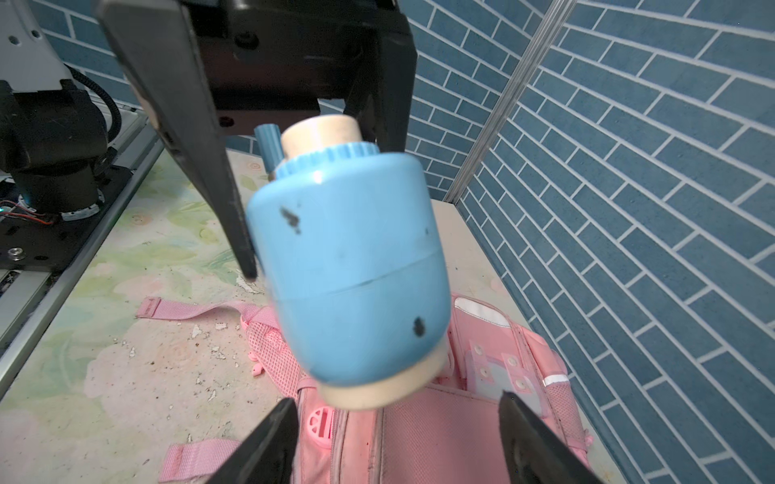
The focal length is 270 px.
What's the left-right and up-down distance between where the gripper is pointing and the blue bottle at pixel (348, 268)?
10 millimetres to the left and 55 millimetres up.
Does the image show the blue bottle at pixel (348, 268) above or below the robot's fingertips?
Above.
